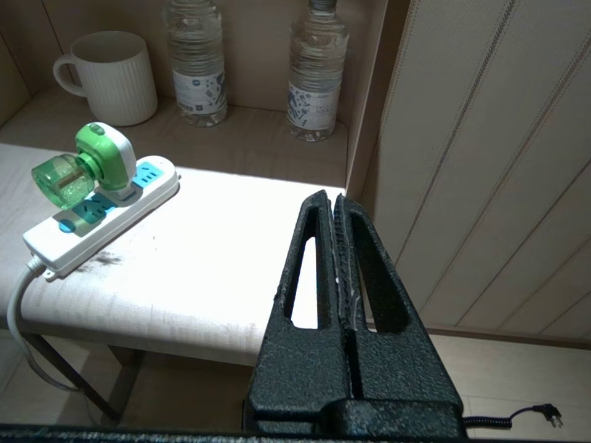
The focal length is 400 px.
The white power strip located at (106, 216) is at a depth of 44.4 centimetres.
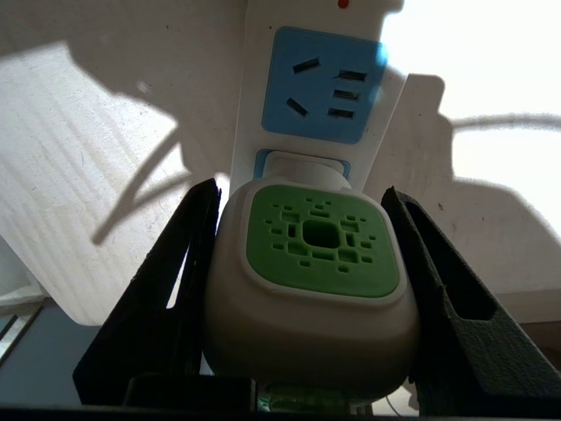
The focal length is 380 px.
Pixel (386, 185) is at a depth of 19.8 centimetres.
